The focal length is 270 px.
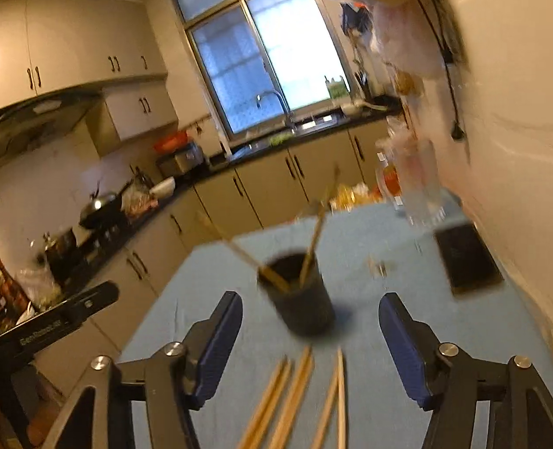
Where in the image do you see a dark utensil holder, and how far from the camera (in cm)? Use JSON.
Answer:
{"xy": [302, 295], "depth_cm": 31.1}

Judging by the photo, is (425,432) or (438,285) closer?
(425,432)

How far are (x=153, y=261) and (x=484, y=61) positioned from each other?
1530mm

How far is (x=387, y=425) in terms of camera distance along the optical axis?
193 millimetres

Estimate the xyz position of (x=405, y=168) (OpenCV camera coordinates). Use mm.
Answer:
(221, -98, 419)

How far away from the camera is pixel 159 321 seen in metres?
0.52

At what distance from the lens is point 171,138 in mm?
1994

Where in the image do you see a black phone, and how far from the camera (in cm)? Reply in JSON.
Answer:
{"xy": [466, 264], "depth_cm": 31.2}

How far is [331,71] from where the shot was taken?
1.79m

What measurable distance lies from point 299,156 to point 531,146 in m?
1.31

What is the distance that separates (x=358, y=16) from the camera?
1089 mm

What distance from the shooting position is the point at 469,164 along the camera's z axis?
57.0 centimetres

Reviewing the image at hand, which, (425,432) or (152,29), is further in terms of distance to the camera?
(152,29)

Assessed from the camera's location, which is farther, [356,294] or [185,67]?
[185,67]

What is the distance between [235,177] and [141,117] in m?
0.91

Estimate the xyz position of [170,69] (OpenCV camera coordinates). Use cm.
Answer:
(-96.3, -132.9, 193.4)

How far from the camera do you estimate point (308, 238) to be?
57.8cm

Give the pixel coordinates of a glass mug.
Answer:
[420,183]

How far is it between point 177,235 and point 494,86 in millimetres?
1614

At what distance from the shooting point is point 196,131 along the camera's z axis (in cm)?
216.8
